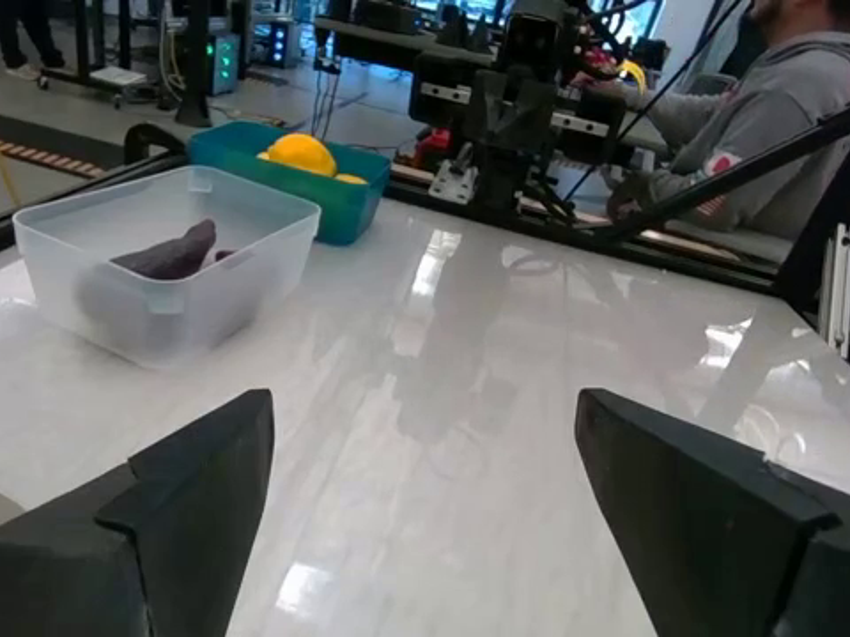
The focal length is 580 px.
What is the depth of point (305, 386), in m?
0.365
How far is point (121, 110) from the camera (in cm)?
384.4
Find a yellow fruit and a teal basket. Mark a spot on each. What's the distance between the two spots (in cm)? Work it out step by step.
Yellow fruit: at (300, 151), depth ≈ 55.3 cm
Teal basket: at (224, 149), depth ≈ 53.7 cm
Difference across the image ≈ 6.9 cm
Depth difference = 55.3 − 53.7 = 1.6 cm
Distance = √(difference across the image² + depth difference²) = √(6.9² + 1.6²) = 7.1 cm
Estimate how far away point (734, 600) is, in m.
0.068
